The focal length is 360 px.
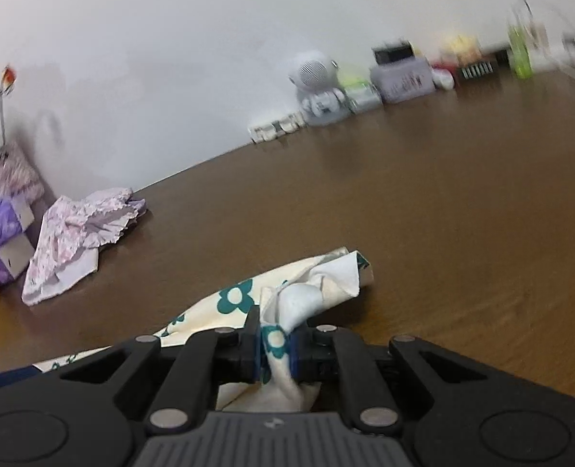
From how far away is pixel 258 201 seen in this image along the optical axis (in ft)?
1.402

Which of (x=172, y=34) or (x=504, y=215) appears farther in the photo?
(x=172, y=34)

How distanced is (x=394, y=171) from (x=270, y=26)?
429mm

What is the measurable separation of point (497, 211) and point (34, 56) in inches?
34.02

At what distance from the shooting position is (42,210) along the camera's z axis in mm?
673

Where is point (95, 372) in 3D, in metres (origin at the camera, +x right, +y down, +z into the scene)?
(-0.047, 0.034, 0.074)

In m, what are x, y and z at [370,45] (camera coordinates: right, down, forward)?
(0.166, -0.369, 0.627)

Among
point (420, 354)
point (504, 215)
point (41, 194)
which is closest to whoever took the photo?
point (420, 354)

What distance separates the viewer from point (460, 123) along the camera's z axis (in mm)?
417

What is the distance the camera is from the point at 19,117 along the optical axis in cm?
62.5

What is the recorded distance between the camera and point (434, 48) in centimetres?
62.8

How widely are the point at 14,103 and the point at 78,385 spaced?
0.865 meters

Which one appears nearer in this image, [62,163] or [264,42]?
[264,42]

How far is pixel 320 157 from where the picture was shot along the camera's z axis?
18.84 inches

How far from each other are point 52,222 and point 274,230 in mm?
418

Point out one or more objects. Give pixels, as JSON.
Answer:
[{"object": "cloth", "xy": [314, 286]}]

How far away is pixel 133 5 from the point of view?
55.3 cm

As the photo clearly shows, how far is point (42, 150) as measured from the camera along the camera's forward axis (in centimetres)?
67.1
